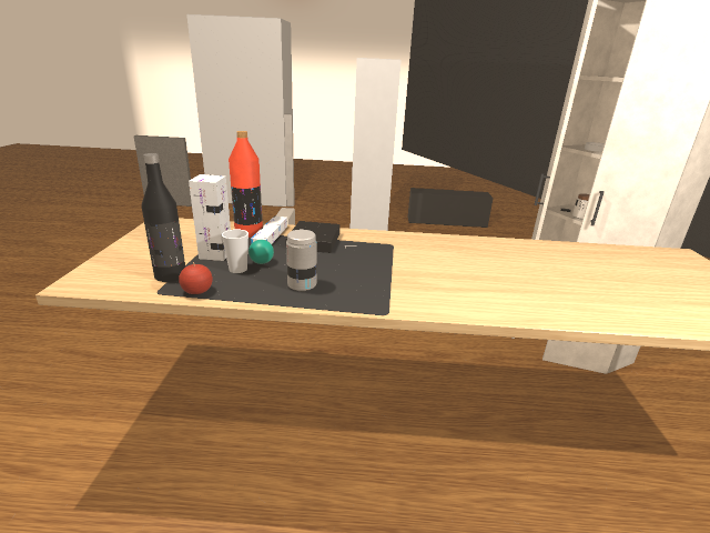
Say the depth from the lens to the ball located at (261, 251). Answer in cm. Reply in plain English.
111.8 cm or so.
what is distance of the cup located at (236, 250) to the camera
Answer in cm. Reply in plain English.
106.9 cm from the camera.
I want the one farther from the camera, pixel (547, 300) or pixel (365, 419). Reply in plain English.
Pixel (365, 419) is the more distant one.
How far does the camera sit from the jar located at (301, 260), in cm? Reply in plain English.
I'd estimate 98.8 cm.
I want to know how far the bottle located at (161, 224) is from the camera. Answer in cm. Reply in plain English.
98.3 cm, roughly.
